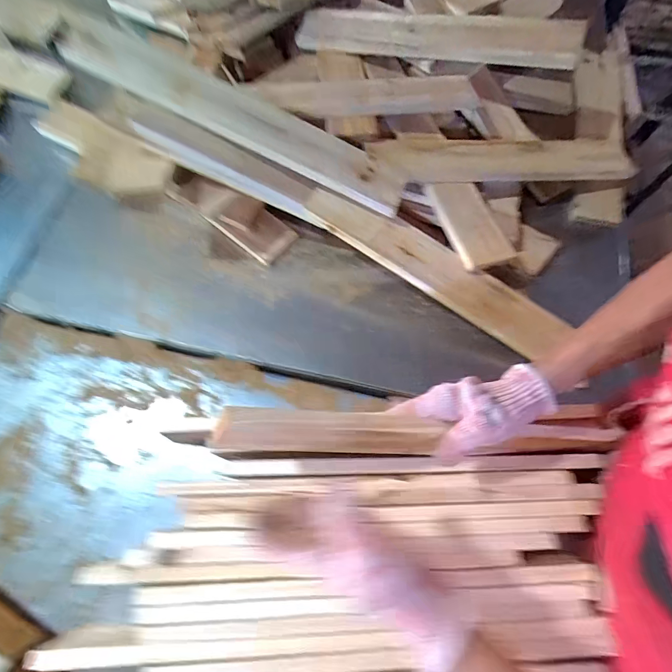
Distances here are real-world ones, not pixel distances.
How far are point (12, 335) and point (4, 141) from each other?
479mm

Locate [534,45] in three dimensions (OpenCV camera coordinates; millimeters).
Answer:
(336, -491, 651)

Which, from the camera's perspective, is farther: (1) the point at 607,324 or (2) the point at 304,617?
(2) the point at 304,617

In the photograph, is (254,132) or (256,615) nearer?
(256,615)

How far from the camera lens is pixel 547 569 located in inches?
16.88

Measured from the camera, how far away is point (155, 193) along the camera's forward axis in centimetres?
59.5

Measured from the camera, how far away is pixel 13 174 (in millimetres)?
763

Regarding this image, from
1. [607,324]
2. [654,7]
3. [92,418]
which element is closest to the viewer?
[607,324]

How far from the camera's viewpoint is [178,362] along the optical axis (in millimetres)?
601

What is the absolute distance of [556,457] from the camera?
1.553 ft

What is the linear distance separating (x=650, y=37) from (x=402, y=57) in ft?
5.035

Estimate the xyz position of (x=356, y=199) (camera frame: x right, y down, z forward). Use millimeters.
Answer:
(29, -199, 561)

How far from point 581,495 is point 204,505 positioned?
0.447 meters

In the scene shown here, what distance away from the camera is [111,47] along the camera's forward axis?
529mm

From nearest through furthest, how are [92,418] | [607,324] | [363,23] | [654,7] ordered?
1. [607,324]
2. [92,418]
3. [363,23]
4. [654,7]

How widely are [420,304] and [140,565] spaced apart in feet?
1.688

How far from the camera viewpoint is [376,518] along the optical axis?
0.448m

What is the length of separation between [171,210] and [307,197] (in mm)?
288

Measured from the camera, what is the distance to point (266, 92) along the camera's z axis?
2.065 ft

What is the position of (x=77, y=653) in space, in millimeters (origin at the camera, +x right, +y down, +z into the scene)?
(-271, 333, 402)

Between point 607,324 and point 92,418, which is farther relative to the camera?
point 92,418

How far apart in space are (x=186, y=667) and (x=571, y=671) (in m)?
0.396

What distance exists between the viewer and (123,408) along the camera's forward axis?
0.573 metres
